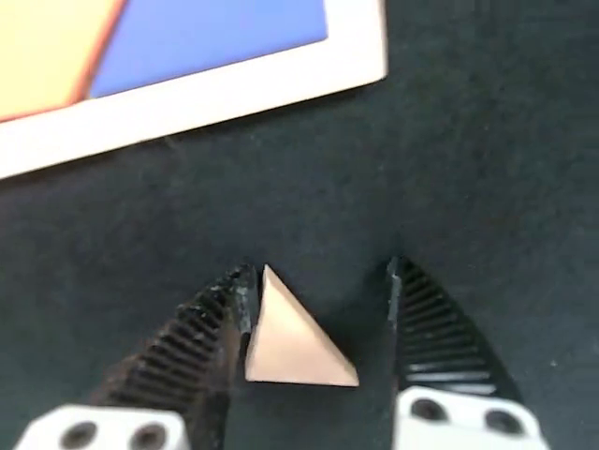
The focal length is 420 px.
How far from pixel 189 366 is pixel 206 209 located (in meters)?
0.036

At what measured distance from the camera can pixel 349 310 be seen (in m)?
0.125

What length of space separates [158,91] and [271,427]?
111 millimetres

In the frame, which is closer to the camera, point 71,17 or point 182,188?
point 71,17

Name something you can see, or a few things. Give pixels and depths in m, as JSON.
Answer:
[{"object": "pale triangle", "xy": [295, 340], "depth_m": 0.122}]

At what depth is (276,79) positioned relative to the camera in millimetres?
89

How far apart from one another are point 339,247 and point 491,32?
0.062 metres

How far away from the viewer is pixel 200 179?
99mm

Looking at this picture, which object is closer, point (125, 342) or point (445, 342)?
point (445, 342)

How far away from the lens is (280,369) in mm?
125

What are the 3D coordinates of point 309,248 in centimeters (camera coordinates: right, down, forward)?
(0.4, 0.8, 11.3)

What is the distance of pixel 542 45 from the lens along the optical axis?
10.0cm

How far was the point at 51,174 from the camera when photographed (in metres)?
0.093

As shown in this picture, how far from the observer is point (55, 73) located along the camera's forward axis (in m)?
0.081

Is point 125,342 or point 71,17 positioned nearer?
point 71,17

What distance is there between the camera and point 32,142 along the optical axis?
86mm

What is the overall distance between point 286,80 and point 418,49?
0.102ft

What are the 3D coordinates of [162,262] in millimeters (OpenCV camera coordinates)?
(-33, 11, 107)
